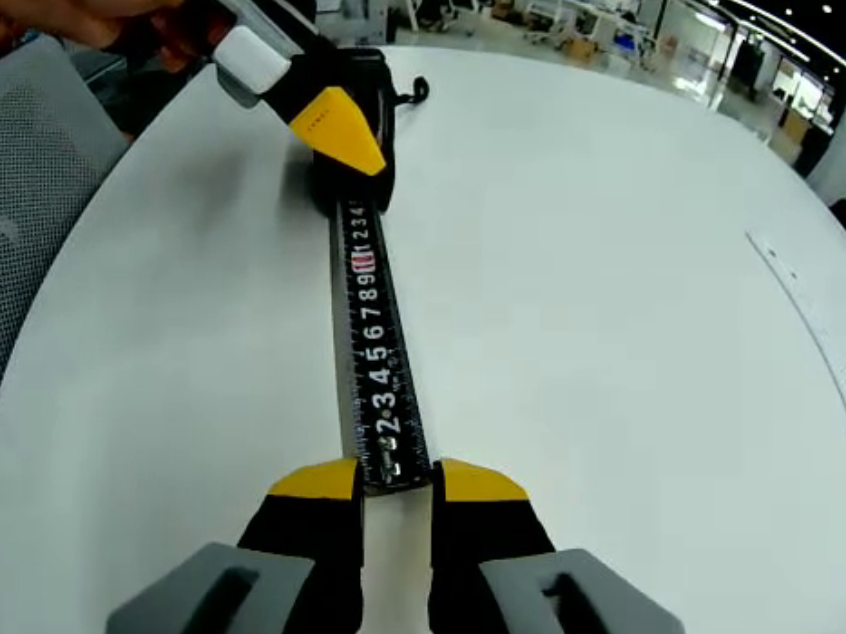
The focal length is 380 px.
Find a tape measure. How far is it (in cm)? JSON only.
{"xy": [384, 408], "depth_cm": 12.4}
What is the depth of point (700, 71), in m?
3.250
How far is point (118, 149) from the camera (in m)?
0.285
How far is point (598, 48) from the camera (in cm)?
339.8
